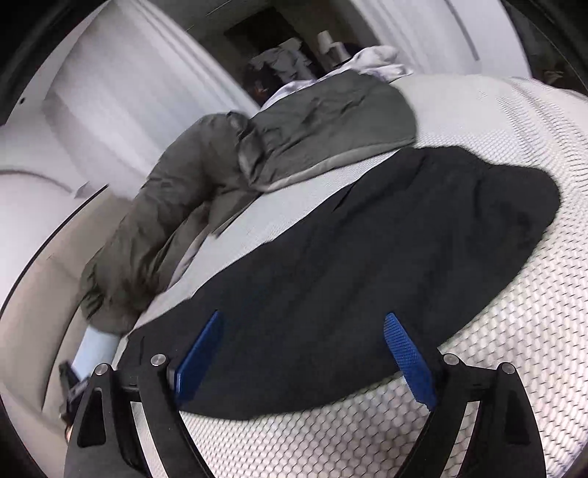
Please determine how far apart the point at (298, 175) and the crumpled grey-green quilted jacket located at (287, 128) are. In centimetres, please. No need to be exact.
27 centimetres
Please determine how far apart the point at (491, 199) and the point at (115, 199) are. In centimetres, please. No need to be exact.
243 centimetres
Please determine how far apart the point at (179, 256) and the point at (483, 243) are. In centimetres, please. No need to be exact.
77 centimetres
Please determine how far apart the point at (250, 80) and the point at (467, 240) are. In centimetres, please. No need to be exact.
342 centimetres
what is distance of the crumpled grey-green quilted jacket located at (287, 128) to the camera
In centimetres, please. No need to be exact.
66 centimetres
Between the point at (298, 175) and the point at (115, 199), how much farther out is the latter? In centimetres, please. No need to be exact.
107 centimetres
